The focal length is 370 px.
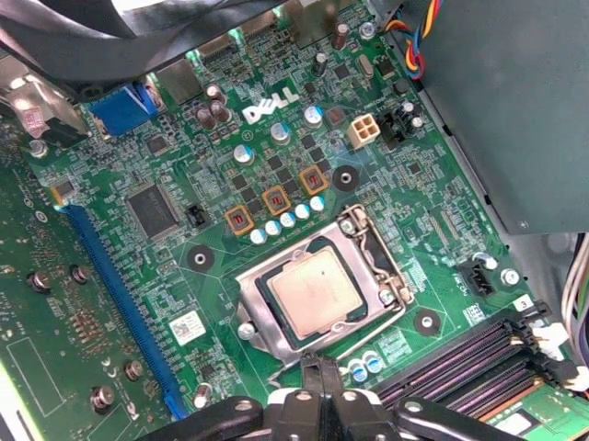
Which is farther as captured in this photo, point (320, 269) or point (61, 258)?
point (320, 269)

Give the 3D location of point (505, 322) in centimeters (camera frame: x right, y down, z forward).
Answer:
(9.4, 4.4, 16.1)

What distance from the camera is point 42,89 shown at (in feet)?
0.467

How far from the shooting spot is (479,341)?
0.162 meters

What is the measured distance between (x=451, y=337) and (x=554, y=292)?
2.36 inches

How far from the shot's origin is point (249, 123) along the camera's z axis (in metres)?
0.168

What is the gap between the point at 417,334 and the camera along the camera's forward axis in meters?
0.167

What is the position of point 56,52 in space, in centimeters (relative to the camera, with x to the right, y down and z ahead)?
(-6.2, -4.5, 9.4)

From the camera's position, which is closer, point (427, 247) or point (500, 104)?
point (500, 104)

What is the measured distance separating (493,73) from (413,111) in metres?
0.040

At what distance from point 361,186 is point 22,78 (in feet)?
0.476

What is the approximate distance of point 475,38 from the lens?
0.443ft

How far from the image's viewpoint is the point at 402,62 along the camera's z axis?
173 mm

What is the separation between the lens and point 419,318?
0.167 meters

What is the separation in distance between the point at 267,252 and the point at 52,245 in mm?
83

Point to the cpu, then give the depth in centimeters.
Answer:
[317, 292], 15.9 centimeters

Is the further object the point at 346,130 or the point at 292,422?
the point at 346,130

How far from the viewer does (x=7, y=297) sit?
10.1 cm
